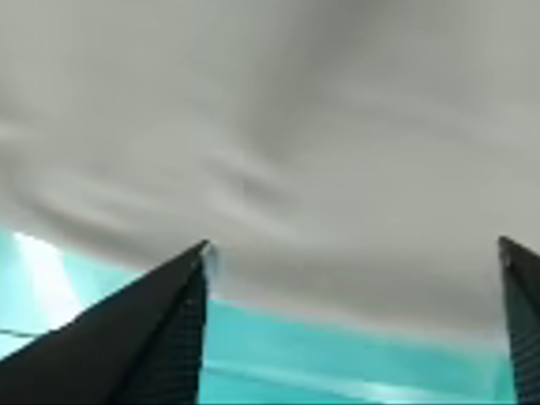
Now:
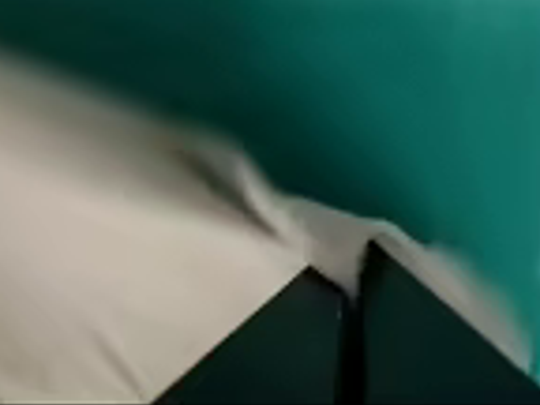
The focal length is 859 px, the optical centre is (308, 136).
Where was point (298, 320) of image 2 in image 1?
on the gripper
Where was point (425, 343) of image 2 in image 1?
on the gripper
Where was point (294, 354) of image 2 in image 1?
on the gripper
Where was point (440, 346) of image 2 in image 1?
on the gripper
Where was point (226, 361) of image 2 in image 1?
on the gripper
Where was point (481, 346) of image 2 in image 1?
on the gripper
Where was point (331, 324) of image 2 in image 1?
on the gripper
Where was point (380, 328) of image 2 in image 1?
on the gripper
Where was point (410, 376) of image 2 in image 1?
on the gripper
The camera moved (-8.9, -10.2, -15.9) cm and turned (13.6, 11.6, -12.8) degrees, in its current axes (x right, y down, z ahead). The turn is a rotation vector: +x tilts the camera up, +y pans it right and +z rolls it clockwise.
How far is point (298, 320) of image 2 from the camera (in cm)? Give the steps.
Same point in image 1: it moves with the camera, so can't triangulate
Depth ≈ 12.7 cm
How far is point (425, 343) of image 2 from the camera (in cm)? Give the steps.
Same point in image 1: it moves with the camera, so can't triangulate
Depth ≈ 12.3 cm
